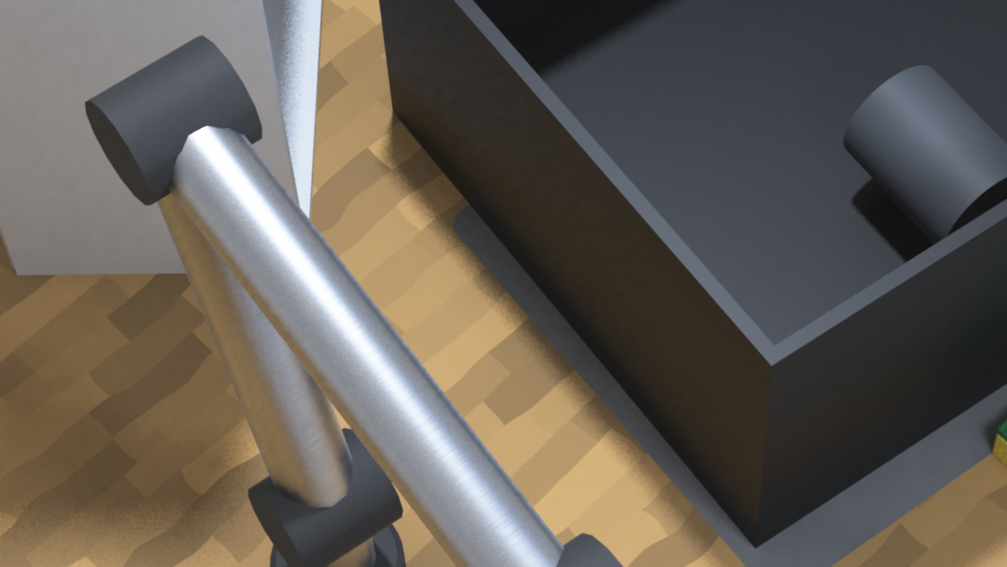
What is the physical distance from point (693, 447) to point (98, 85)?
415 mm

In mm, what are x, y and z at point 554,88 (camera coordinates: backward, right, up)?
(-1848, 34, 130)

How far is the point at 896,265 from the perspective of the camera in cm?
176.4

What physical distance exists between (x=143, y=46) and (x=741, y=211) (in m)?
0.428

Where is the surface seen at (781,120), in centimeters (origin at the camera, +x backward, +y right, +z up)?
(-182.7, 18.4, 10.8)

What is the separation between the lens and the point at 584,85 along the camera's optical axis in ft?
6.063

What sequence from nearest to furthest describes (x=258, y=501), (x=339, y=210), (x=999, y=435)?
(x=258, y=501) < (x=999, y=435) < (x=339, y=210)

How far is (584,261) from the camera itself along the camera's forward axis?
1661 millimetres

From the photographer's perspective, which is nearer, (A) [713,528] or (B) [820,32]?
(A) [713,528]

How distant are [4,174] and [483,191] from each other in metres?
0.302

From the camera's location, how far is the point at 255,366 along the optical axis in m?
1.466

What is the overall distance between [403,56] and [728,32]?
0.796ft

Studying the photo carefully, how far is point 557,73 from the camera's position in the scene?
6.084 feet

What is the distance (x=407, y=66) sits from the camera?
1.765 metres

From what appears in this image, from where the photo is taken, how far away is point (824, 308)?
5.739ft

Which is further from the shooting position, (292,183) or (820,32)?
(820,32)

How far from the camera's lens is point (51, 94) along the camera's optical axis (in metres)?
1.619
